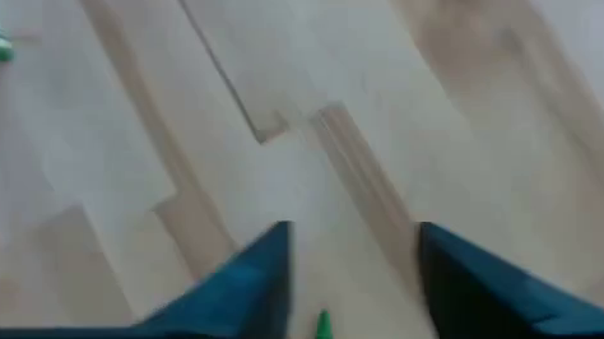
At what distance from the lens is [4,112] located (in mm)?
210

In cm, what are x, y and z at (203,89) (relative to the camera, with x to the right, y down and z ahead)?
(-4.7, -3.8, 20.1)

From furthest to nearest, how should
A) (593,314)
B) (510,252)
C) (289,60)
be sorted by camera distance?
(289,60)
(510,252)
(593,314)

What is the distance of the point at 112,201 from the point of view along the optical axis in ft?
0.651

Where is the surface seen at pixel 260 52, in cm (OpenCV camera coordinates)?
(-2.0, -5.6, 20.1)

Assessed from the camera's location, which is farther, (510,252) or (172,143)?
(172,143)

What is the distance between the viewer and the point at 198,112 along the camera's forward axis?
20.0 centimetres

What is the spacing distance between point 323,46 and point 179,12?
0.241 ft

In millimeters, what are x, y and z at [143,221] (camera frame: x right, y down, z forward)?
(-73, 24, 196)

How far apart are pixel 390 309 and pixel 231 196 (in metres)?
0.087

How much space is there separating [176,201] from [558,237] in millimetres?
173

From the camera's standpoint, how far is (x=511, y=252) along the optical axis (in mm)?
178

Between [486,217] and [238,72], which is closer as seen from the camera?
[486,217]

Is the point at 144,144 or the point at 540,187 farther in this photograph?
the point at 144,144

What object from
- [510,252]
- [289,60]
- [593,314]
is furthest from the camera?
[289,60]

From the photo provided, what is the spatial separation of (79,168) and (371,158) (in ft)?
0.452

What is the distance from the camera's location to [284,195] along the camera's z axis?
0.191 meters

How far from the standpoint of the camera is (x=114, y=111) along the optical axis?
20.4 cm

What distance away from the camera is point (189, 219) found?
19.4 centimetres

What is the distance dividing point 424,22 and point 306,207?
0.104 metres

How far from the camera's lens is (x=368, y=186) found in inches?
7.39

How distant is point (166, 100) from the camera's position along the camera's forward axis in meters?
0.203

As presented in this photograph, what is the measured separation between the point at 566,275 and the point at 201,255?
6.38 inches
